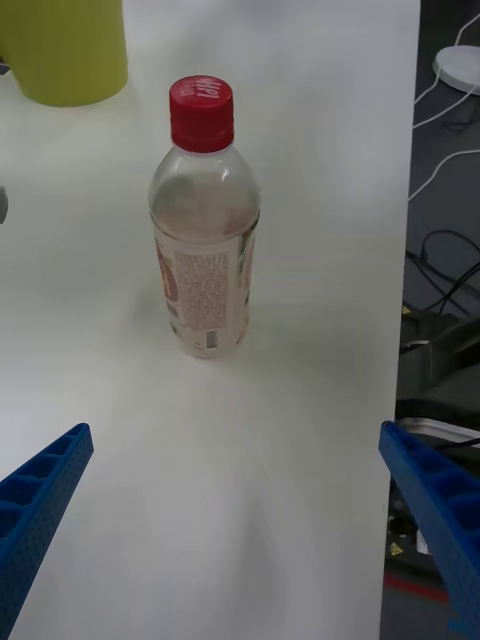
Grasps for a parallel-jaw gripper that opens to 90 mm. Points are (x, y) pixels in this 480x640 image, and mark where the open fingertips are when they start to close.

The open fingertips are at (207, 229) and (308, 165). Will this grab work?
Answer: No

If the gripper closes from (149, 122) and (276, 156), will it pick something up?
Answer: Yes

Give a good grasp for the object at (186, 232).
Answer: [[142, 172], [246, 123]]

